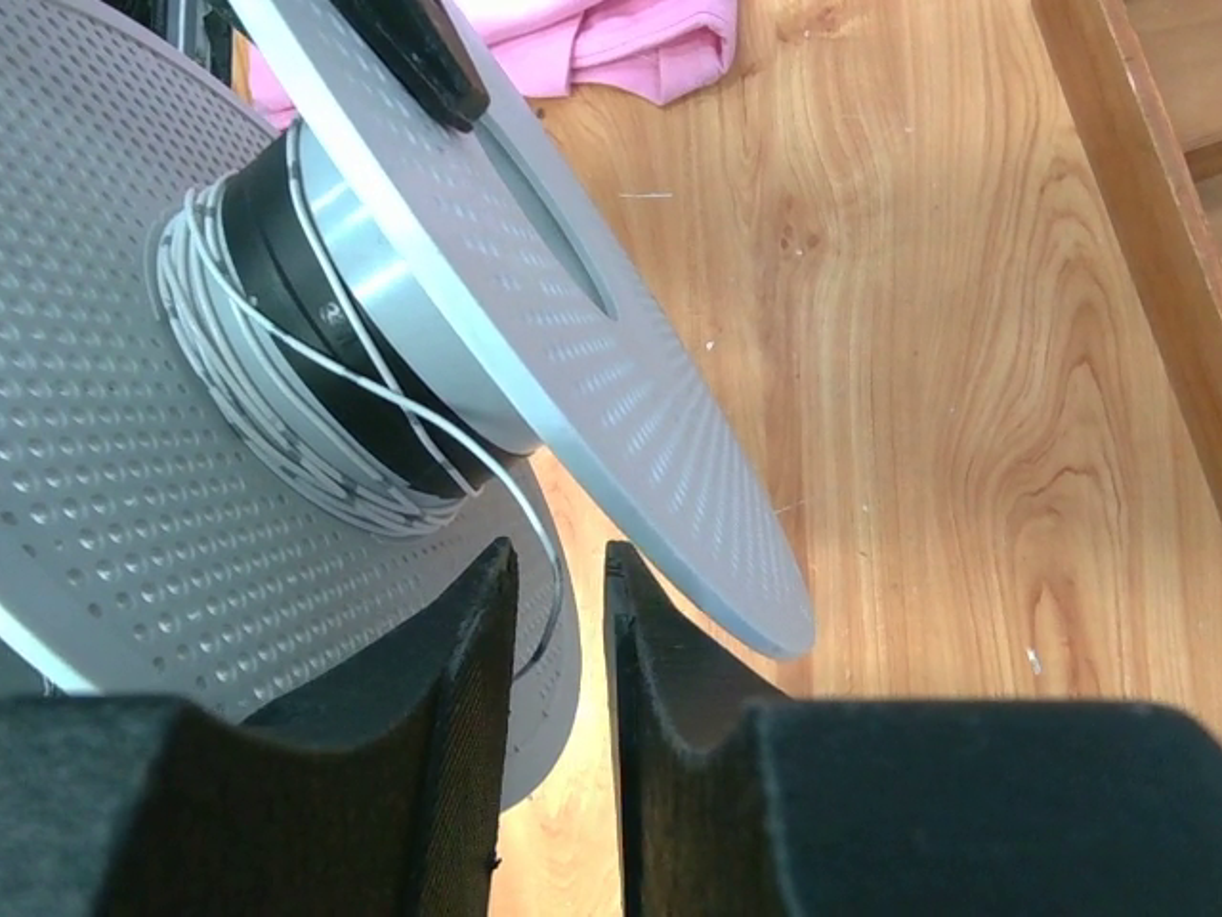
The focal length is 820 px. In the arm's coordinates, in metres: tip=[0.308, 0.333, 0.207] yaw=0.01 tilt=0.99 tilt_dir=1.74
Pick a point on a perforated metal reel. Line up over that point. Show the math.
Perforated metal reel: at (10, 128)
Spot straight below the gripper: (692, 548)
Offset right in the image ≈ -0.078 m
Offset up in the image ≈ 0.068 m
Image right, in the arm's axes = (cos(yaw), sin(yaw)) = (cos(0.01), sin(0.01)) = (1.000, 0.010)
Image up, in the arm's axes = (-sin(yaw), cos(yaw)) = (-0.010, 1.000)
Move = offset right × image right + offset up × image up = -0.078 × (1.000, 0.010) + 0.068 × (-0.010, 1.000) = (-0.079, 0.067) m
Goal = tip + move = (0.308, 0.333) + (-0.079, 0.067) = (0.229, 0.400) m
Length of the move = √((-0.079)² + 0.067²) = 0.104 m
Already lined up (within 0.02 m)? 0.104 ≥ 0.02, so no
